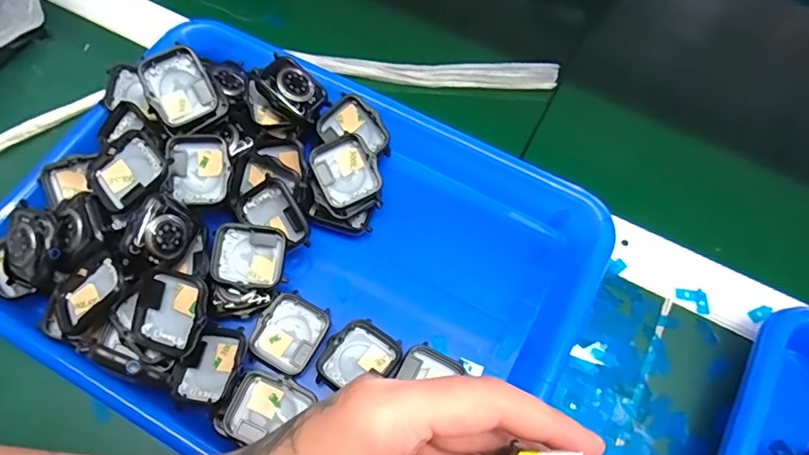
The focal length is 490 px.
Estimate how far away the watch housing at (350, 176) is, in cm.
30.8
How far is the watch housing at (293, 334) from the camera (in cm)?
28.9
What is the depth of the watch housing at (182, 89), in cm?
30.1
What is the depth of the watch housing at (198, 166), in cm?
29.8
